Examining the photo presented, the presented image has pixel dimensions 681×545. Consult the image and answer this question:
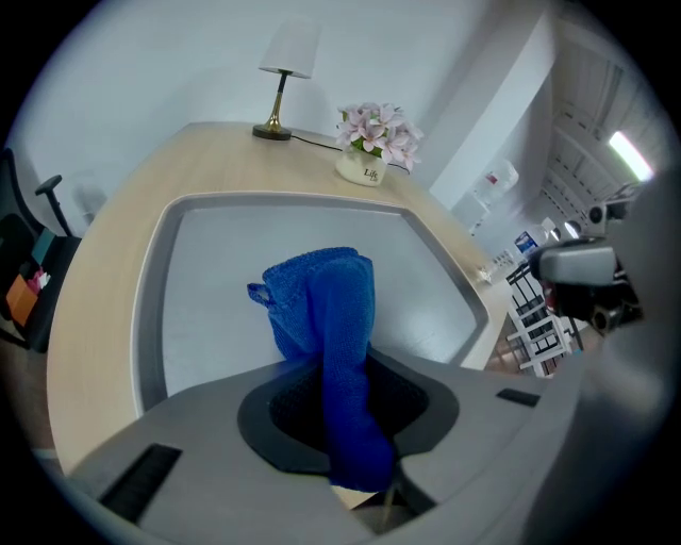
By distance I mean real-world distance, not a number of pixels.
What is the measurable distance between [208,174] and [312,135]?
55.7 cm

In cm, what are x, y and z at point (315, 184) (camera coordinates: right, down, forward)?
(-5.2, -16.8, 29.0)

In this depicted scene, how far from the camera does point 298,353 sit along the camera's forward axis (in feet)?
0.334

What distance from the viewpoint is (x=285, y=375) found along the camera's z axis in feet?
0.219

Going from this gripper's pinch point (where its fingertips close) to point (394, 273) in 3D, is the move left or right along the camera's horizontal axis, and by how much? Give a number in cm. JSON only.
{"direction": "right", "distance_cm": 5.8}

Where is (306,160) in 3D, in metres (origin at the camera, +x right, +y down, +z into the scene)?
(-0.090, -0.284, 0.362)

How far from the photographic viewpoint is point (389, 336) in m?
0.141

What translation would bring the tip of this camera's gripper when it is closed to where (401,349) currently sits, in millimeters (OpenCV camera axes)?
(48, 22, 27)

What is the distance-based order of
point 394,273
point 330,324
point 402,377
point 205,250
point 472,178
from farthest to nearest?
point 472,178, point 394,273, point 205,250, point 330,324, point 402,377

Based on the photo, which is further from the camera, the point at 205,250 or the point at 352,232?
the point at 352,232

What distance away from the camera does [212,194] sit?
141 millimetres

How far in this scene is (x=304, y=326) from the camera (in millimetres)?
103

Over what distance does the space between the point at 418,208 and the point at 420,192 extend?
0.215m

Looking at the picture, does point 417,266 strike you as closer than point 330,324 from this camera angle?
No

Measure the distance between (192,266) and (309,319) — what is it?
0.365ft

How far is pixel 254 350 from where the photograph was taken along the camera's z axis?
0.313 feet

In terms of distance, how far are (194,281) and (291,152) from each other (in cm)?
41.9

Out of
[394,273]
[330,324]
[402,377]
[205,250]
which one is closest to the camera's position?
[402,377]

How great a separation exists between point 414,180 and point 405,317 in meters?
0.771

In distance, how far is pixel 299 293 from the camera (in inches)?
4.24

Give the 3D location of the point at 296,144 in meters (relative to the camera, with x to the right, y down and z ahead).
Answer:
(-0.146, -0.404, 0.427)

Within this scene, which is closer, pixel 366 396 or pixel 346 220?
pixel 366 396

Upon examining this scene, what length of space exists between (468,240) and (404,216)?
1.195 feet

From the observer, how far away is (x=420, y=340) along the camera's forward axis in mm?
151

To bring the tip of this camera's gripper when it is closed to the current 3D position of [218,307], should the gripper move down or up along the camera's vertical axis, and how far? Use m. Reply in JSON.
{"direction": "up", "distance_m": 0.026}

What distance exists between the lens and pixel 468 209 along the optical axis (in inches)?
49.54

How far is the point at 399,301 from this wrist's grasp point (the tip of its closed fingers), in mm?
85
